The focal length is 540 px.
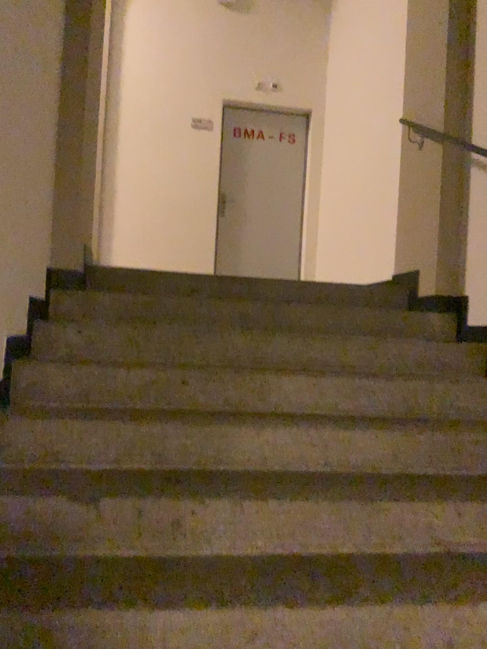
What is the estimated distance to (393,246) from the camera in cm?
368

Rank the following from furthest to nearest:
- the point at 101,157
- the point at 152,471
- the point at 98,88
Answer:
the point at 101,157 > the point at 98,88 > the point at 152,471

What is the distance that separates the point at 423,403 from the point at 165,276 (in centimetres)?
148

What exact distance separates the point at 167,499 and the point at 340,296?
188cm

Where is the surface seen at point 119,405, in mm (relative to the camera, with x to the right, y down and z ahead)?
(-461, 330, 2029)

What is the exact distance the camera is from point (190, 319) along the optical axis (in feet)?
8.91

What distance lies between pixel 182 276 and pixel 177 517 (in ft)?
5.35

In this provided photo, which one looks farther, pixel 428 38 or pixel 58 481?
pixel 428 38

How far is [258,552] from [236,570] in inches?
6.6

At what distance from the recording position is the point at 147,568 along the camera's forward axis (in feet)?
4.52

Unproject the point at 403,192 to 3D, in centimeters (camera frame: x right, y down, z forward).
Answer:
(100, -77, 337)

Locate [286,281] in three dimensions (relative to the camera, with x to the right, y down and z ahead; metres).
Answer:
(0.27, -0.22, 3.31)

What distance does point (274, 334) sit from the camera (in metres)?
2.66

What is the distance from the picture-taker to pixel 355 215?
451 cm

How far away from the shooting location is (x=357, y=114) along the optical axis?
4512 mm

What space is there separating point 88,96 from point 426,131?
6.26 feet

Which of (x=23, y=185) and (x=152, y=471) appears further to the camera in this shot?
(x=23, y=185)

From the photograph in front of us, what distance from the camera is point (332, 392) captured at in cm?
229

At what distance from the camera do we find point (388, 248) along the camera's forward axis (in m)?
4.12

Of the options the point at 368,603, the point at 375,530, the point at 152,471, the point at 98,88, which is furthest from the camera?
the point at 98,88

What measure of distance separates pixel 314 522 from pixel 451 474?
0.59 m

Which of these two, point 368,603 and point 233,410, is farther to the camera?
point 233,410

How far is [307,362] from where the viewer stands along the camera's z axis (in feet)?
8.13
